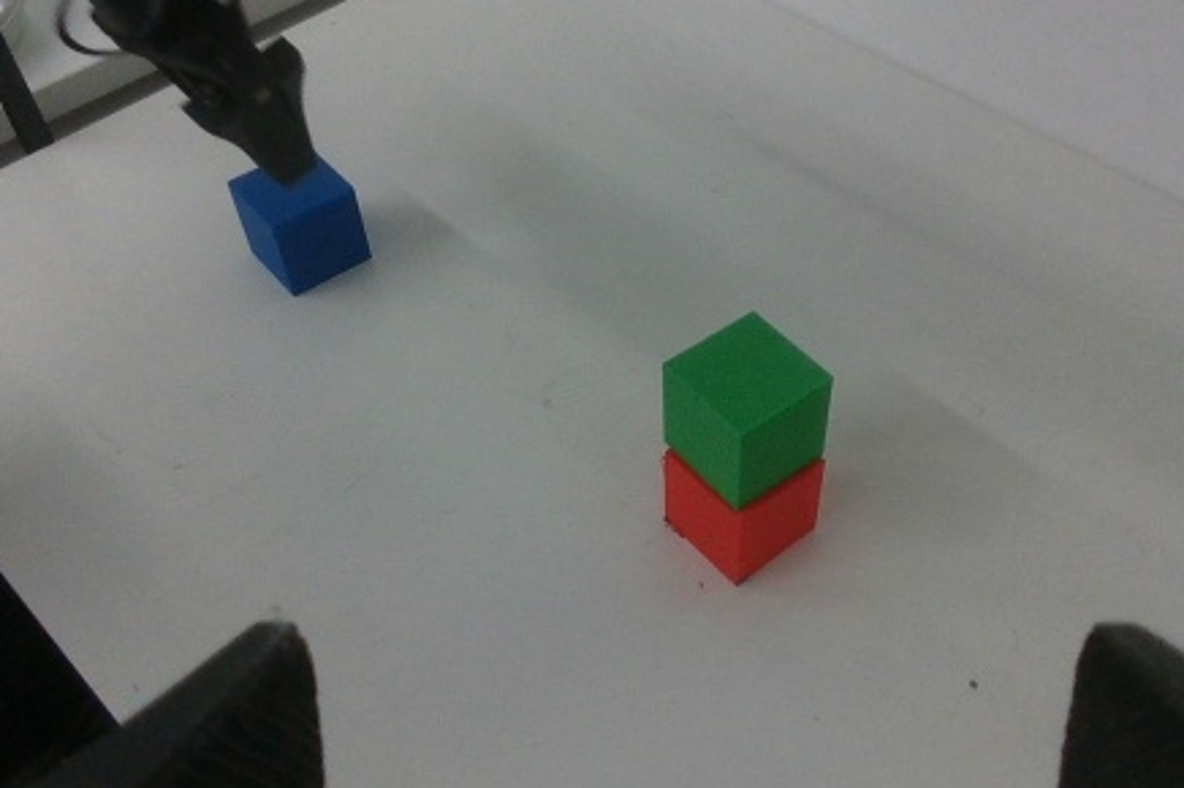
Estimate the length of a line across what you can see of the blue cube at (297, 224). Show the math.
Physical span ≈ 6.4 cm
Edge pixels: (248, 242), (355, 205)
Apparent span = √((355 - 248)² + (242 - 205)²) = 113 px
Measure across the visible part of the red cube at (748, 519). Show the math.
Physical span ≈ 6.8 cm
Edge pixels: (666, 515), (815, 523)
Apparent span = √((815 - 666)² + (523 - 515)²) = 149 px
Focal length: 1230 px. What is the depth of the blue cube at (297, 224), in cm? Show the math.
Depth = focal length × physical span / apparent span = 1230 × 6.4 / 113 = 69.7 cm
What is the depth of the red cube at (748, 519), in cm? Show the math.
Depth = focal length × physical span / apparent span = 1230 × 6.8 / 149 = 56.1 cm
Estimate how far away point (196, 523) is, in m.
0.581
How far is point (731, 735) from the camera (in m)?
0.504
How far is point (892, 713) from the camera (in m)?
0.508
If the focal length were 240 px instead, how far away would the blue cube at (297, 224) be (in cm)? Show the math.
Depth = focal length × physical span / apparent span = 240 × 6.4 / 113 = 13.6 cm
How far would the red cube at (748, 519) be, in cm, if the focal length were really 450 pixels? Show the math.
Depth = focal length × physical span / apparent span = 450 × 6.8 / 149 = 20.5 cm
